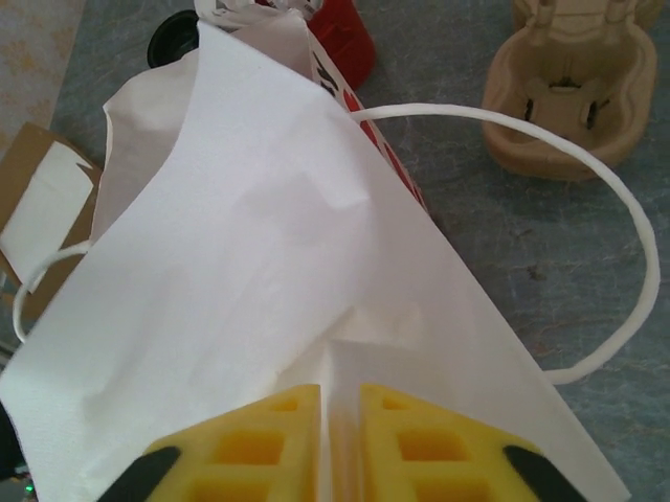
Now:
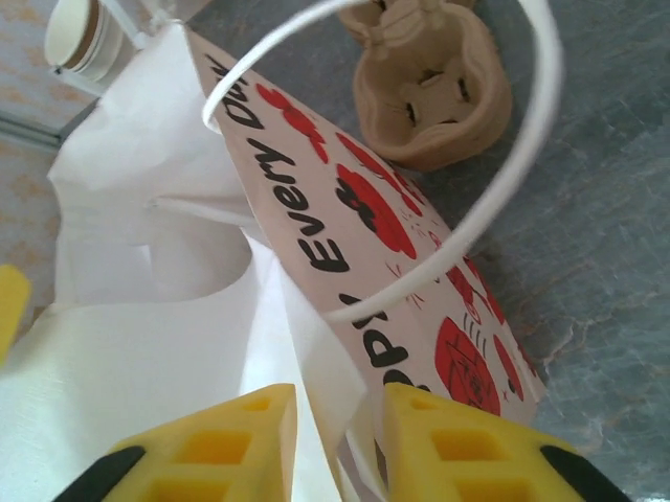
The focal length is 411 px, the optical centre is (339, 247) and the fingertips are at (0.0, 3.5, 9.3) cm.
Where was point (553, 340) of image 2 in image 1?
[559, 369]
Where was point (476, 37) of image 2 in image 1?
[646, 76]
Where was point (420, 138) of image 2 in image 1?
[536, 145]
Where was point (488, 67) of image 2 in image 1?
[640, 112]
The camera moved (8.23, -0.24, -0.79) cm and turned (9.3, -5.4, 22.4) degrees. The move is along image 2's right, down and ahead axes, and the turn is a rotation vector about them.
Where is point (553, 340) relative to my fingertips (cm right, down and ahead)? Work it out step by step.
Match in image 1: (559, 369)
Lens distortion: small
Without the rotation = (559, 369) rotated by (-9.3, 5.4, -22.4) degrees = (671, 340)
Shift in x = 671 − 553 = 118 px
Pixels from centre = 671 − 339 = 332 px
Depth = (focal length × move right − pixels from centre × move ahead) ÷ shift = (411 × 8.23 − 332 × (-0.79)) ÷ 118 = (3382.53 − (-262.28)) ÷ 118 = 3644.81 ÷ 118 = 30.9 cm
Right of the camera ≈ 16.3 cm
Down from the camera ≈ 7.0 cm
Offset = (right, down, depth) − fingertips = (16.3, 7.0, 30.9) − (0.0, 3.5, 9.3) = (16.3, 3.5, 21.6) cm
If I closed now, would that point be between the fingertips? no
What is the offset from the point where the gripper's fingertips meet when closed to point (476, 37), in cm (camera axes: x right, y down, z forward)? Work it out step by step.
Match in image 1: (646, 76)
Lens distortion: small
Without the rotation = (646, 76) rotated by (-9.3, 5.4, -22.4) degrees = (606, 32)
Shift in x = 606 − 476 = 130 px
Pixels from centre = 606 − 339 = 267 px
Depth = (focal length × move right − pixels from centre × move ahead) ÷ shift = (411 × 8.23 − 267 × (-0.79)) ÷ 130 = (3382.53 − (-210.93)) ÷ 130 = 3593.46 ÷ 130 = 27.6 cm
Right of the camera ≈ 9.4 cm
Down from the camera ≈ -14.3 cm
Offset = (right, down, depth) − fingertips = (9.4, -14.3, 27.6) − (0.0, 3.5, 9.3) = (9.4, -17.8, 18.3) cm
If I closed now, would that point be between the fingertips? no
